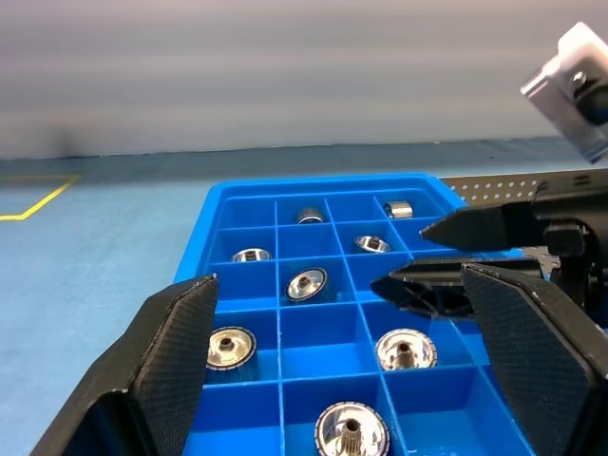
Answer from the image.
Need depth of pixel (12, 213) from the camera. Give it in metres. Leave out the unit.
0.442

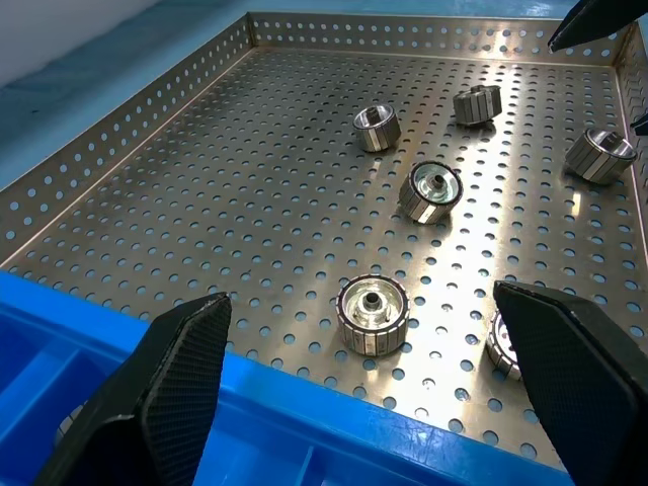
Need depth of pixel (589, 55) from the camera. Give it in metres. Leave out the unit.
0.389

